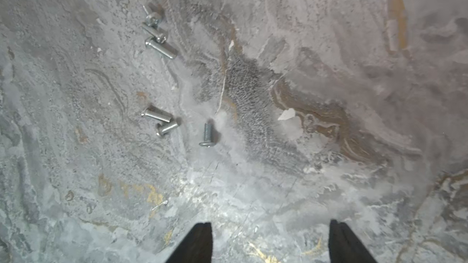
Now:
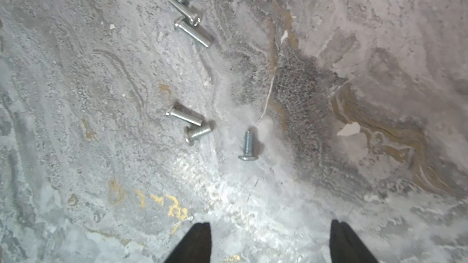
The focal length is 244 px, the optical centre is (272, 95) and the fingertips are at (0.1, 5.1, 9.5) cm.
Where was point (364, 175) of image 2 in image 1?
[302, 151]
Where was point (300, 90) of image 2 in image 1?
[246, 86]
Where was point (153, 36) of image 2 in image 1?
[131, 54]
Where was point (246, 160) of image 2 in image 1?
[207, 148]
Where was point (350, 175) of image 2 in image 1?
[291, 152]
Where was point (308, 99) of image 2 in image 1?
[253, 93]
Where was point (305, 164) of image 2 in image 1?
[254, 146]
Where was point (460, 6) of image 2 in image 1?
[362, 9]
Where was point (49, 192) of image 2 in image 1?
[50, 191]
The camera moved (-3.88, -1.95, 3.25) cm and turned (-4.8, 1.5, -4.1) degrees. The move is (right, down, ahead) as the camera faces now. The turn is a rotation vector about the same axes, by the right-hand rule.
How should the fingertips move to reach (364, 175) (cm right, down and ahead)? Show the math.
In image 1: (302, 151)
Lens distortion: small
Corrected for the turn = (302, 151) rotated by (4.8, -1.5, 4.1) degrees = (292, 131)
Parallax in x = 292 - 364 = -72 px
Pixels from centre = 292 - 272 = 20 px
Depth = (focal length * move right - pixels from centre * move ahead) / parallax = (244 * (-3.88) - 20 * 3.25) / (-72) = (-946.72 - 65) / (-72) = -1011.72 / (-72) = 14.1 cm
Right of the camera ≈ 5.3 cm
Down from the camera ≈ 4.3 cm
Offset = (right, down, depth) - fingertips = (5.3, 4.3, 14.1) - (0.1, 5.1, 9.5) = (5.2, -0.8, 4.6) cm
Is that point where the fingertips would close? no
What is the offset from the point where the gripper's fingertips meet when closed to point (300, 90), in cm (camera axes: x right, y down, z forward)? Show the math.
In image 1: (246, 86)
Lens distortion: small
Corrected for the turn = (246, 86) rotated by (4.8, -1.5, 4.1) degrees = (241, 63)
Parallax in x = 241 - 300 = -59 px
Pixels from centre = 241 - 272 = -31 px
Depth = (focal length * move right - pixels from centre * move ahead) / parallax = (244 * (-3.88) - (-31) * 3.25) / (-59) = (-946.72 - (-100.75)) / (-59) = -845.97 / (-59) = 14.3 cm
Right of the camera = (x - centre x) * depth / focal length = (300 - 272) * 14.3 / 244 = 1.6 cm
Down from the camera = (y - centre y) * depth / focal length = (90 - 95) * 14.3 / 244 = -0.3 cm
Offset = (right, down, depth) - fingertips = (1.6, -0.3, 14.3) - (0.1, 5.1, 9.5) = (1.5, -5.4, 4.8) cm
Is that point where the fingertips would close? no
